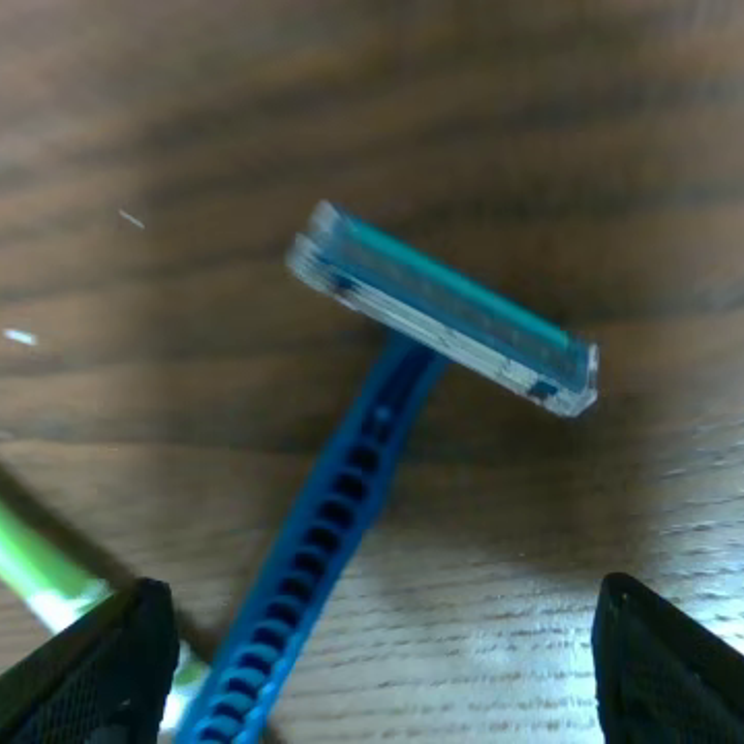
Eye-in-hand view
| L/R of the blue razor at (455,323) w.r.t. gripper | right |
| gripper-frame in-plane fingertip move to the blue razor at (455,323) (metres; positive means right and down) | (0.01, -0.04) |
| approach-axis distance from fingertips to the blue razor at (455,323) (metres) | 0.02 |
